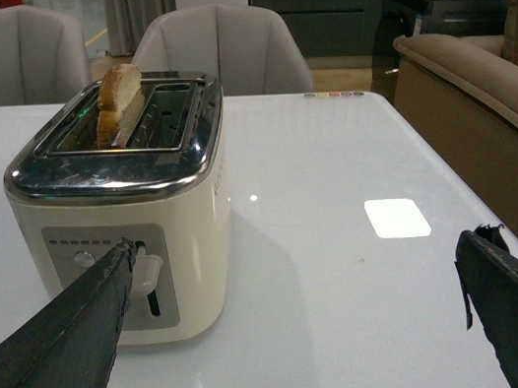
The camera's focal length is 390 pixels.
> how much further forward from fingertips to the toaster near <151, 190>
About 13.6 centimeters.
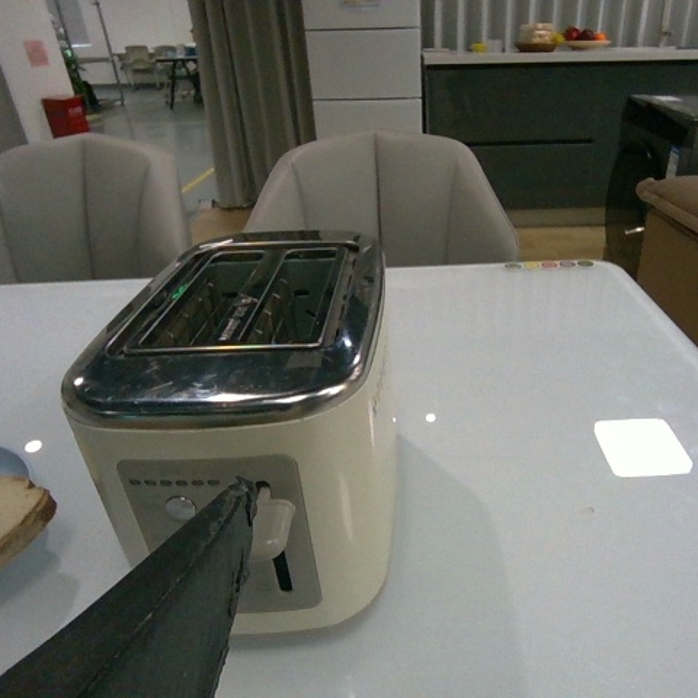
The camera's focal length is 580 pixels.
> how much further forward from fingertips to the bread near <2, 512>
About 20.8 centimeters.
